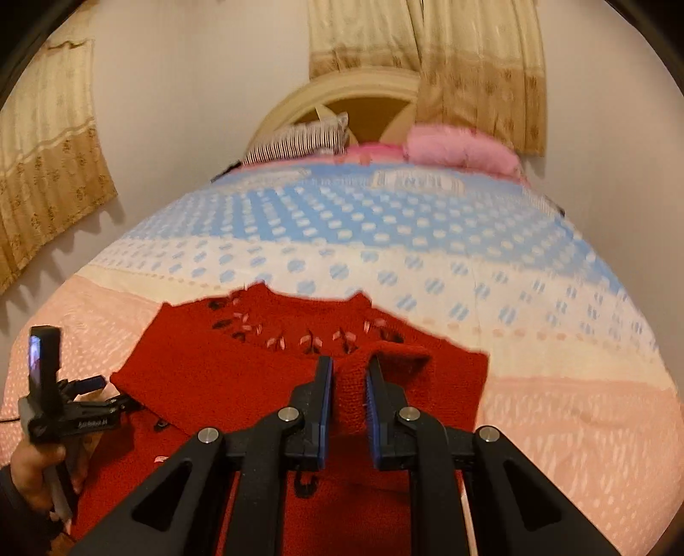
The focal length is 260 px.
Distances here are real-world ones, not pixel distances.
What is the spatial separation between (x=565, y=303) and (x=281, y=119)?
189.4 cm

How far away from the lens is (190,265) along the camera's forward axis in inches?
17.81

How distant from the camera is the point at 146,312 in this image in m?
0.356

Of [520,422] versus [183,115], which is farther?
[183,115]

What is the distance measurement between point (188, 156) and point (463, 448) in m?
2.450

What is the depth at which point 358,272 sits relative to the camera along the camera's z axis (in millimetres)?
397

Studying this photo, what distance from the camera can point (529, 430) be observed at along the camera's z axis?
0.586ft

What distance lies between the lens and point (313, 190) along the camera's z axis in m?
0.764

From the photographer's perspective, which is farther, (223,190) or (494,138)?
(494,138)

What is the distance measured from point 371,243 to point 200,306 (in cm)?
30.9

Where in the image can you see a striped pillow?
[299,141]

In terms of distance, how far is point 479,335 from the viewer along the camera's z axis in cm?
28.2

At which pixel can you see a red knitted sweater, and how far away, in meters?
(240,381), 0.232 meters

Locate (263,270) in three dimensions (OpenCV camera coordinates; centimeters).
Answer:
(-13.3, -3.8, 41.7)

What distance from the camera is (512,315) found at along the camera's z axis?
299 mm

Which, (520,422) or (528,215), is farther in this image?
(528,215)

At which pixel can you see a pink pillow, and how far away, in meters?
(462, 150), 0.939 meters

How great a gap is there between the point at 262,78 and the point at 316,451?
2150 millimetres

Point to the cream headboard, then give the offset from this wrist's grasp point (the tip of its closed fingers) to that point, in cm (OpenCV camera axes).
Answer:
[364, 90], offset (12.0, -128.7, 112.8)

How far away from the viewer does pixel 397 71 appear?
1130mm

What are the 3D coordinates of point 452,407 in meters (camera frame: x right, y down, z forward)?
(0.093, 0.098, 0.198)
